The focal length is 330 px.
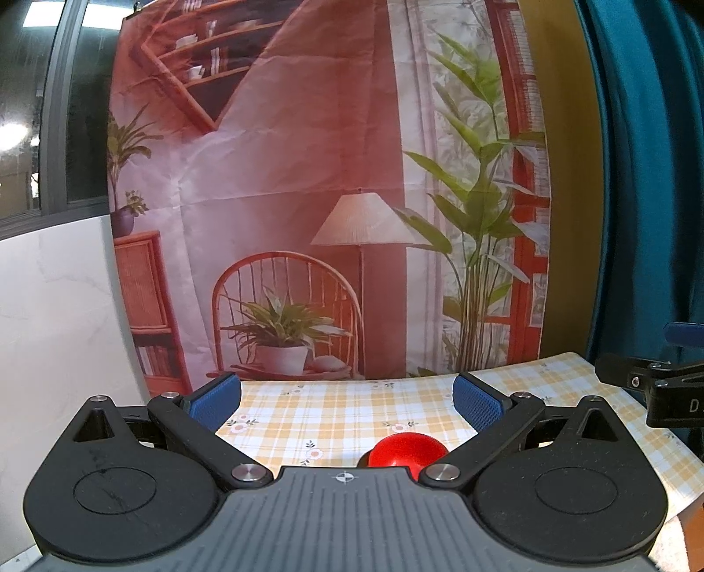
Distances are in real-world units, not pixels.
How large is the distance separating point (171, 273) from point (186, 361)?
0.840 ft

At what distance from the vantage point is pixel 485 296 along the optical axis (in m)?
0.76

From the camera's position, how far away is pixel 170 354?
0.86 meters

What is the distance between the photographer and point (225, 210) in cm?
73.7

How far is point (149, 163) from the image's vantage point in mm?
708

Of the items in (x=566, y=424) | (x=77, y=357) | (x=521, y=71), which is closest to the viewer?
(x=566, y=424)

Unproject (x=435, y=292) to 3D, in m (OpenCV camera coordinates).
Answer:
(0.204, -0.015, 0.767)

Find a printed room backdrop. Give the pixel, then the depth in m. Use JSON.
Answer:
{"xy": [308, 198], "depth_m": 0.720}

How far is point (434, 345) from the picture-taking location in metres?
0.81

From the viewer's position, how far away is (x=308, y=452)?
0.52 metres

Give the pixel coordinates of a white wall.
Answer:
(53, 308)

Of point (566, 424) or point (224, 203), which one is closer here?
point (566, 424)

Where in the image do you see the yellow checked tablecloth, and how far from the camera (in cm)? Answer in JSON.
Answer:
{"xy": [335, 418], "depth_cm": 61.2}

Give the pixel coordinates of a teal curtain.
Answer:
(651, 176)

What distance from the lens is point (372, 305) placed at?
78.3 centimetres

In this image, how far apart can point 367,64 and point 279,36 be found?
23.3 cm

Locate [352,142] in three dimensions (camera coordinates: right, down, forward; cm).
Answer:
(0.7, -34.6, 68.0)

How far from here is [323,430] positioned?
1.905 ft

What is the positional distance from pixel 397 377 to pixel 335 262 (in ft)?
1.10

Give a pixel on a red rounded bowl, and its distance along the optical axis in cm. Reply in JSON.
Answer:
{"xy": [407, 449], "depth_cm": 44.3}

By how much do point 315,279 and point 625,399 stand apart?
2.534ft

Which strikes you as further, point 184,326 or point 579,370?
point 184,326
